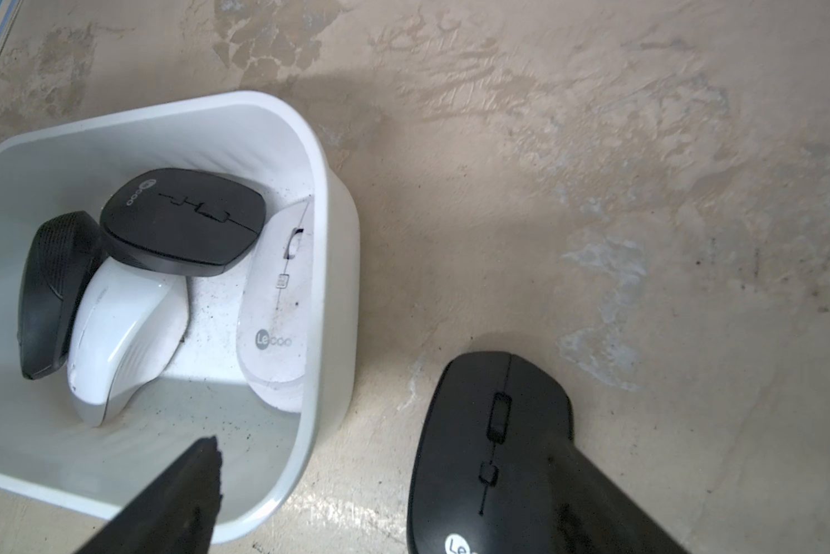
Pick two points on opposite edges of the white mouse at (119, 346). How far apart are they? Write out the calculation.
Physical size: about 5.8 cm
Edges: (72, 334), (170, 359)
Size in the image = sqrt((170 - 72)^2 + (359 - 334)^2) = 101 px
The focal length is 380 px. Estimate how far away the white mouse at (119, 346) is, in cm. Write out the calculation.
Distance from the camera = focal length * physical size / size in the image = 380 * 5.8 / 101 = 21.8 cm
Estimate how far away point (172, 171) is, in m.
0.22
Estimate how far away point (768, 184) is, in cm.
15.3
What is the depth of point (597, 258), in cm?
16.8
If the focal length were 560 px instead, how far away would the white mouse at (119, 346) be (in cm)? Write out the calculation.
Distance from the camera = focal length * physical size / size in the image = 560 * 5.8 / 101 = 32.2 cm
